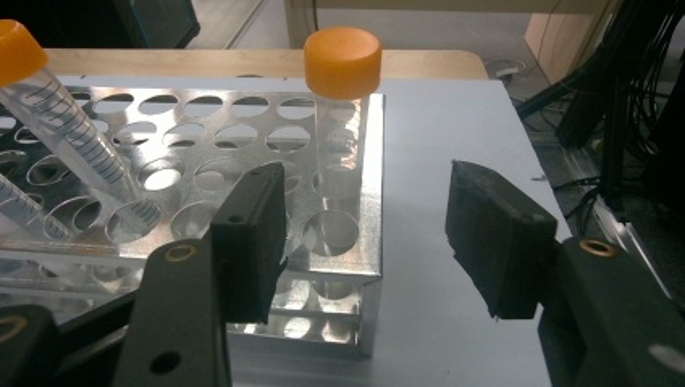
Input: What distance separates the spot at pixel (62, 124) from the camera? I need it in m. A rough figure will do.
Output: about 0.11 meters
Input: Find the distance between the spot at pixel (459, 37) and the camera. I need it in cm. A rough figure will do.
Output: about 186 centimeters
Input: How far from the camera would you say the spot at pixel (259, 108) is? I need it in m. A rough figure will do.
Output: about 0.18 meters
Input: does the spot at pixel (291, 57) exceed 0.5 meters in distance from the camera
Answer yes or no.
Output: no
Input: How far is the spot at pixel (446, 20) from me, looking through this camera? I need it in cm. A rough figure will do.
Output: about 202 centimeters
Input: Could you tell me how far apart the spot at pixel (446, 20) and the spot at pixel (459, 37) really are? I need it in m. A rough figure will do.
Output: about 0.23 meters
